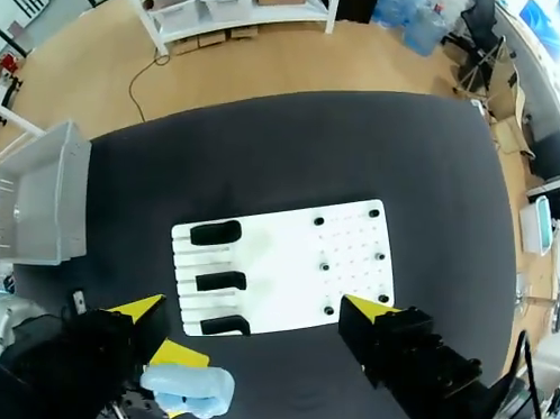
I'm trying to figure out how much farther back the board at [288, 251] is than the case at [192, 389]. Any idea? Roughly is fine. 212 mm
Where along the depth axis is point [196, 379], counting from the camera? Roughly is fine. 94 mm
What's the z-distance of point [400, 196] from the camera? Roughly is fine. 325 mm
